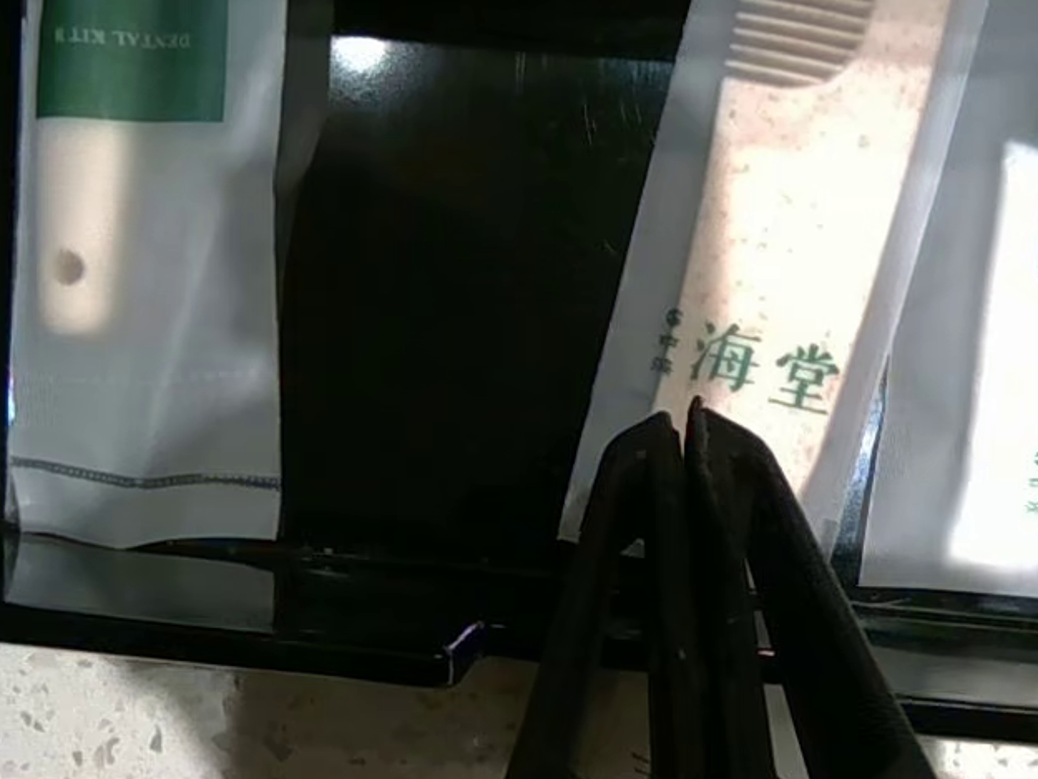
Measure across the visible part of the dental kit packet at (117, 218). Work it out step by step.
Real size ≈ 3.7 cm
Endpoints: (18, 216), (274, 222)
Apparent size = √((274 − 18)² + (222 − 216)²) = 256 px
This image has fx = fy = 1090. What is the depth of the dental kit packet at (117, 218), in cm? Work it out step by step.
Depth = focal length × real size ÷ apparent size = 1090 × 3.7 ÷ 256 = 15.8 cm
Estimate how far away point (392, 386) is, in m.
0.16
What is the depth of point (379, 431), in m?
0.16
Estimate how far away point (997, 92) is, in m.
0.15
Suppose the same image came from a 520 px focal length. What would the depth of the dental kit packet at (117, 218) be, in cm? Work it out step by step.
Depth = focal length × real size ÷ apparent size = 520 × 3.7 ÷ 256 = 7.5 cm
